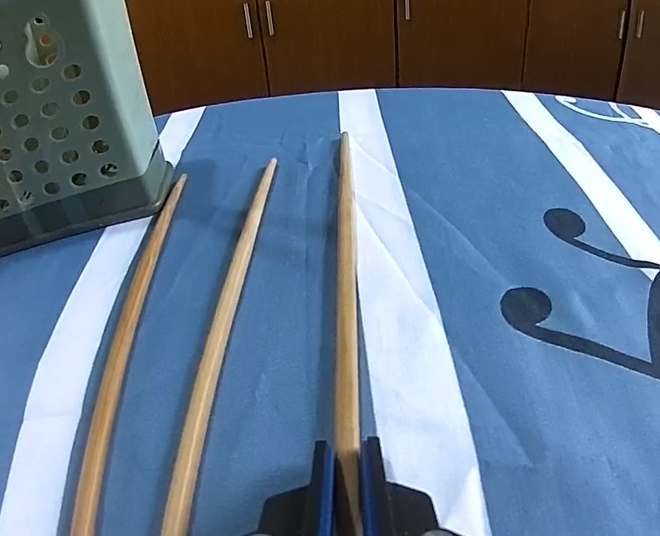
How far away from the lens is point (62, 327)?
0.581 ft

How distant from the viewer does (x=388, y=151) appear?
0.866 ft

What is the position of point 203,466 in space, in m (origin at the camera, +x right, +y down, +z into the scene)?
(-0.038, 0.058, 0.125)

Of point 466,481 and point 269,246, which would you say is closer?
point 466,481

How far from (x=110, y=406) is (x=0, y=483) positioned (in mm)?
55

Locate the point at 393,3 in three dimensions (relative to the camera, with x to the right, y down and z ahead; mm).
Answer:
(169, -763, 1158)

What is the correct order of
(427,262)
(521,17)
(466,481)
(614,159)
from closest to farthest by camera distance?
(466,481), (427,262), (614,159), (521,17)

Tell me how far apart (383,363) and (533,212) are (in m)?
0.119

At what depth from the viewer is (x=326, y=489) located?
0.305 feet

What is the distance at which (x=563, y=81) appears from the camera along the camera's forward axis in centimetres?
132.4

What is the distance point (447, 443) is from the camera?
125 millimetres

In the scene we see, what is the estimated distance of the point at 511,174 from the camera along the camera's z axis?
24.0 cm

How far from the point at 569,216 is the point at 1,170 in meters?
0.295

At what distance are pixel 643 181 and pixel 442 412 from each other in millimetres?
218

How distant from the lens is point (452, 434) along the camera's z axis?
0.127 metres

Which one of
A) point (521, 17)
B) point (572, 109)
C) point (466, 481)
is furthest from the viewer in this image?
point (521, 17)

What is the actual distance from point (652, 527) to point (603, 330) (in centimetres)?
7.7

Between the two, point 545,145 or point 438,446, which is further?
point 545,145

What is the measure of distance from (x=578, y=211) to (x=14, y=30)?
284mm

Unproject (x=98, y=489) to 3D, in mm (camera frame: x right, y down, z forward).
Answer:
(-74, 66, 119)

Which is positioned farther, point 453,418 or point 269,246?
point 269,246

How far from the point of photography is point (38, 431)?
138mm

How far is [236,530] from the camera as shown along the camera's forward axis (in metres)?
0.110
